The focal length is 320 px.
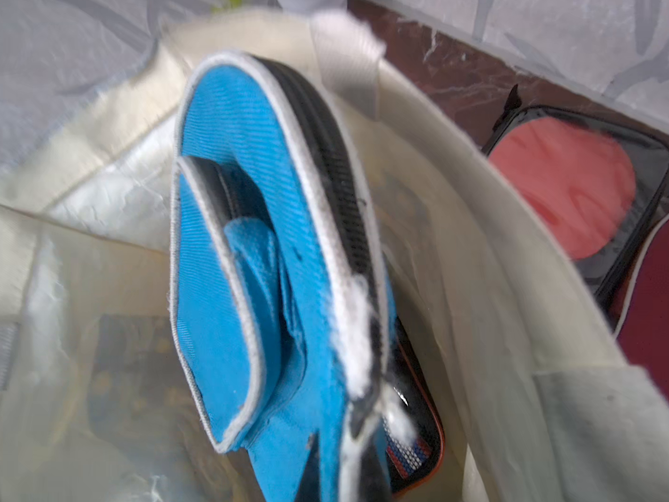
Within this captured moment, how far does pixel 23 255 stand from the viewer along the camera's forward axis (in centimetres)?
16.7

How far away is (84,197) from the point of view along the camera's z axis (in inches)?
6.64

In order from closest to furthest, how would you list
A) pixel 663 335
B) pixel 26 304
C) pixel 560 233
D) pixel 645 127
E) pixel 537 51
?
pixel 26 304, pixel 663 335, pixel 560 233, pixel 645 127, pixel 537 51

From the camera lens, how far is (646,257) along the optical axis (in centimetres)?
30.1

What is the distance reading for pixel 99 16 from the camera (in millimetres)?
519

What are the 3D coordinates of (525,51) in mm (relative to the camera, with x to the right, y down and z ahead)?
(276, -268, 464)

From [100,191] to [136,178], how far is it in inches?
0.74

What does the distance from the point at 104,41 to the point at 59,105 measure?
0.125m

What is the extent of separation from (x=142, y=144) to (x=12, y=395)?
0.155 meters

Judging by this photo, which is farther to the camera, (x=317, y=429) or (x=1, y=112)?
(x=1, y=112)

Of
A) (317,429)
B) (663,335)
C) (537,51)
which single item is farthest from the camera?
(537,51)

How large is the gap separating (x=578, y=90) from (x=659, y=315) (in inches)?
11.41

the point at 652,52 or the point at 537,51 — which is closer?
the point at 652,52

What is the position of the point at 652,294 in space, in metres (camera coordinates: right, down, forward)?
(0.294, 0.038, 0.287)

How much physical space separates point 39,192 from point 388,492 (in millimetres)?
194

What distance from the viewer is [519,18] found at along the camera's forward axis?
443mm

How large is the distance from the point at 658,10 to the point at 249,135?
0.476m

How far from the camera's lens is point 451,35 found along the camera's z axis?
20.03 inches

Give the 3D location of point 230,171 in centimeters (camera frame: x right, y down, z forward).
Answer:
(-3.4, -2.4, 10.6)

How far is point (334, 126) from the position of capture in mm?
83

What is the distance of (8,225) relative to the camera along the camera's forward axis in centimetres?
15.8

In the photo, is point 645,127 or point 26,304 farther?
point 645,127

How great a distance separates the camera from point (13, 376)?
0.180 m
